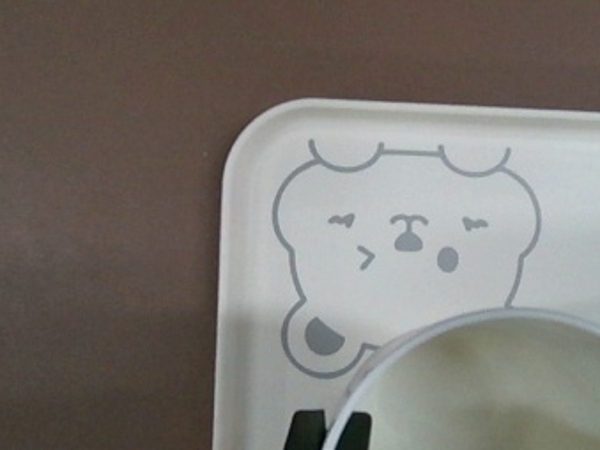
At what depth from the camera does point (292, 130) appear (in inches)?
10.38

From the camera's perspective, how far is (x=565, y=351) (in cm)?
17.8

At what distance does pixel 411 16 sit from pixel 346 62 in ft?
0.11

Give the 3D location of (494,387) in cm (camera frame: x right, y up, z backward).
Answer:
(5.9, -4.9, -20.4)

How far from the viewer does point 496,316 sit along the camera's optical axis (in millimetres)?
160

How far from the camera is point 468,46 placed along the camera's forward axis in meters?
0.27

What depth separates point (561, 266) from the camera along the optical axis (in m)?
0.26

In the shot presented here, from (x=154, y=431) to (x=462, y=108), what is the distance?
0.550 ft

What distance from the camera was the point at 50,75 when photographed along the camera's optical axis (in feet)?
0.89

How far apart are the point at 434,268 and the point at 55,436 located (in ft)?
0.51

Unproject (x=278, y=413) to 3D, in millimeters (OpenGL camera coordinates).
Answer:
(-7, -71, -261)

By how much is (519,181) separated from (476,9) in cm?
7.1

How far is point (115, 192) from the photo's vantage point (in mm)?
270

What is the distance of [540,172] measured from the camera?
0.26 meters

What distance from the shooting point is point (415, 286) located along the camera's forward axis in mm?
262

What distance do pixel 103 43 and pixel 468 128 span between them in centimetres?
14.5

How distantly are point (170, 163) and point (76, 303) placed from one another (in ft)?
0.21

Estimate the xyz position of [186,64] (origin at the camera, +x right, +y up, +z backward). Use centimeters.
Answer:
(-4.3, 6.2, -27.1)
